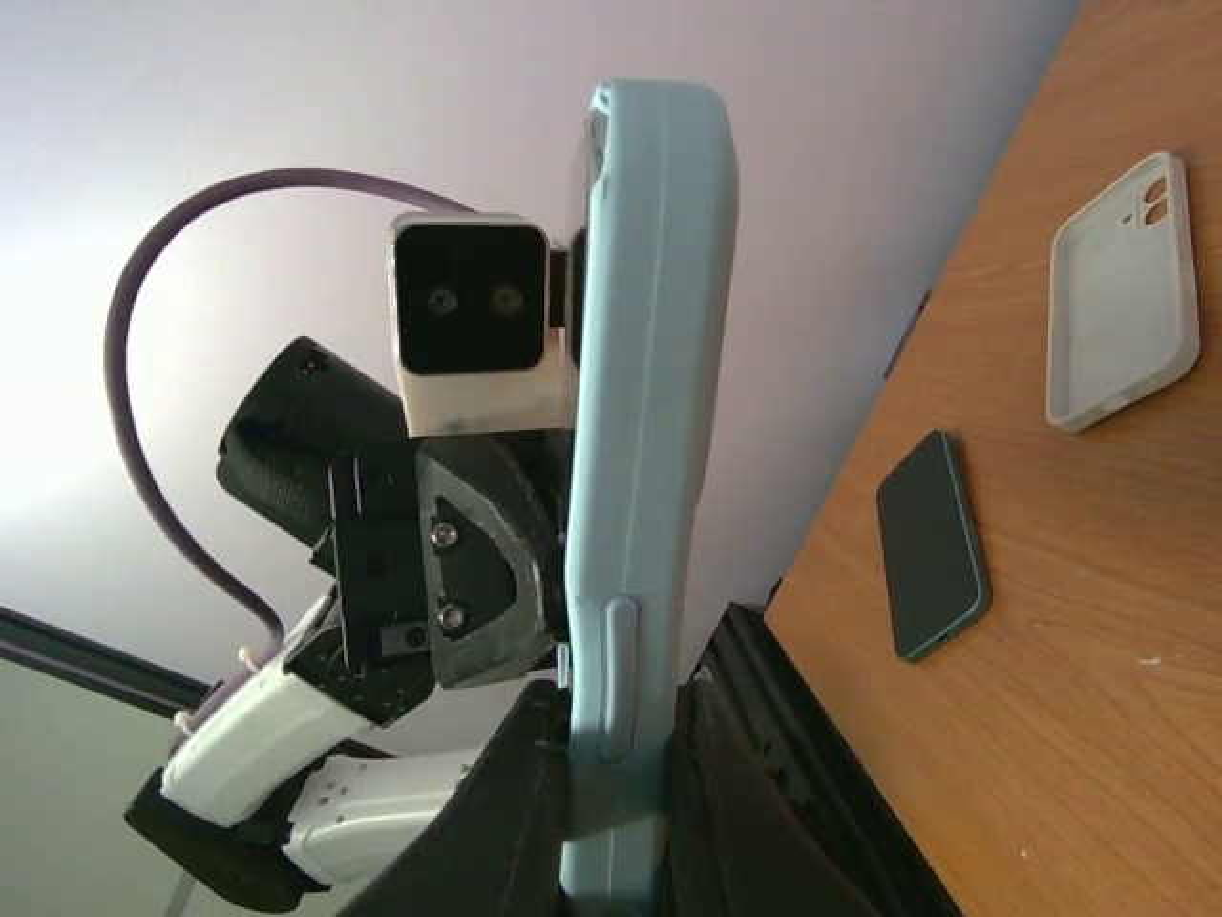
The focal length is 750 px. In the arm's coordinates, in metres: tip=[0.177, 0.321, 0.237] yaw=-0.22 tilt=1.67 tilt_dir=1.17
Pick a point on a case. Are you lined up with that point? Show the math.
Case: pixel (1121, 316)
Where the gripper would land if it went straight down: right of the image
Error right in the image ~ 0.136 m (as if seen from straight overhead; perspective puts the point's pixel left of the landing spot)
Error up in the image ~ 0.302 m
Image right, in the arm's axes = (cos(yaw), sin(yaw)) = (cos(-0.22), sin(-0.22)) = (0.976, -0.218)
Image up, in the arm's axes = (-sin(yaw), cos(yaw)) = (0.218, 0.976)
Move = error right * image right + error up * image up = 0.136 * (0.976, -0.218) + 0.302 * (0.218, 0.976) = (0.199, 0.265) m
Goal = tip + move = (0.177, 0.321) + (0.199, 0.265) = (0.376, 0.586) m
Distance to move = sqrt(0.199**2 + 0.265**2) = 0.331 m
Lined up (within 0.02 m)? 0.331 >= 0.02, so no
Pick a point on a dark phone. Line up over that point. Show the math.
Dark phone: pixel (940, 593)
Where the gripper would land if it went straight down: right of the image
Error right in the image ~ -0.034 m
Error up in the image ~ 0.297 m
Image right, in the arm's axes = (cos(yaw), sin(yaw)) = (cos(-0.22), sin(-0.22)) = (0.976, -0.218)
Image up, in the arm's axes = (-sin(yaw), cos(yaw)) = (0.218, 0.976)
Move = error right * image right + error up * image up = -0.034 * (0.976, -0.218) + 0.297 * (0.218, 0.976) = (0.032, 0.297) m
Goal = tip + move = (0.177, 0.321) + (0.032, 0.297) = (0.209, 0.618) m
Distance to move = sqrt(0.032**2 + 0.297**2) = 0.299 m
Lined up already (within 0.02 m)? 0.299 >= 0.02, so no
